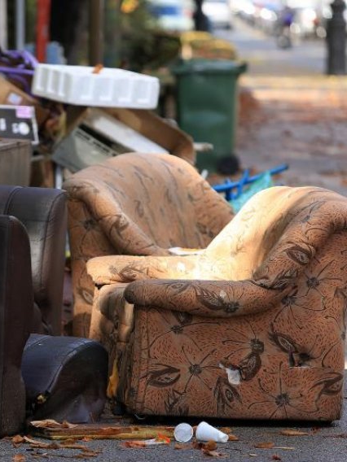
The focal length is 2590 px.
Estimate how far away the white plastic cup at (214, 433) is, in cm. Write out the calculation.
Endpoints: (195, 433), (228, 436)
True span ≈ 13.8 cm
Span in the image = √((228 − 195)² + (436 − 433)²) = 33 px
Distance from the camera = focal length × true span ÷ span in the image = 2590 × 13.8 ÷ 33 = 1083.1 cm
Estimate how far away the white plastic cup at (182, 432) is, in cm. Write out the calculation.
Endpoints: (173, 432), (193, 432)
True span ≈ 8.3 cm
Span in the image = 193 − 173 = 20 px
Distance from the camera = focal length × true span ÷ span in the image = 2590 × 8.3 ÷ 20 = 1074.9 cm
